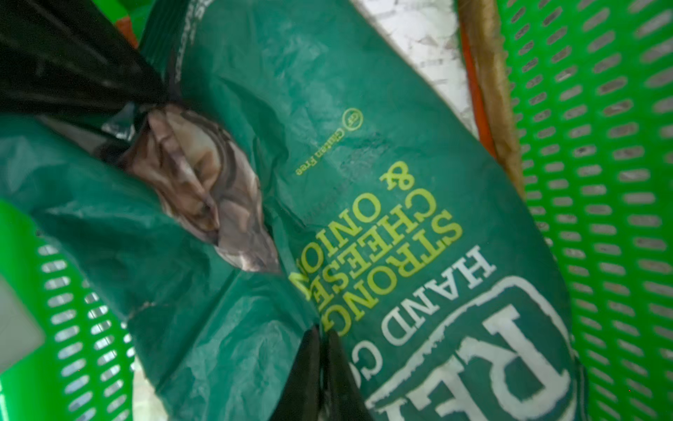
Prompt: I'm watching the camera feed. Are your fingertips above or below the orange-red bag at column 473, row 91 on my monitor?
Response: Below.

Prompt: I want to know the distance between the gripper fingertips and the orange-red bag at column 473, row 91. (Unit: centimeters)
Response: 13.5 cm.

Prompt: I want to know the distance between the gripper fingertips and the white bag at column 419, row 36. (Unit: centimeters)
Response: 14.5 cm.

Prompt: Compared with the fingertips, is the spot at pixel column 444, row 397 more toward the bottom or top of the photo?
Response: Bottom.

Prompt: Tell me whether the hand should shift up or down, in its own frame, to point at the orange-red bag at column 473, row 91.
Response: Up.

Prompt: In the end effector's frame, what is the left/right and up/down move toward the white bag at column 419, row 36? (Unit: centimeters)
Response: Right: 4.9 cm, then up: 10.7 cm.

